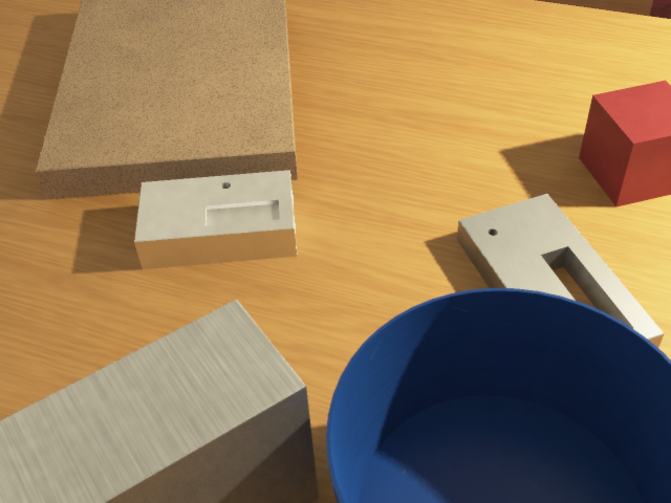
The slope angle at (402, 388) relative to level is 80 degrees.
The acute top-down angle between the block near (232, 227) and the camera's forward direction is 88 degrees.
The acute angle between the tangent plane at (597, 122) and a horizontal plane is 90 degrees.
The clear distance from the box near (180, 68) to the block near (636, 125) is 193 mm.
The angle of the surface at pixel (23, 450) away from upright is 90 degrees.
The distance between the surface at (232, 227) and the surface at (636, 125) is 256 mm.
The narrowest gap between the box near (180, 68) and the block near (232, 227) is 18 mm.
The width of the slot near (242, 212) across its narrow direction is 18 mm.
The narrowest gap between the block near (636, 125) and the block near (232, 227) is 198 mm.
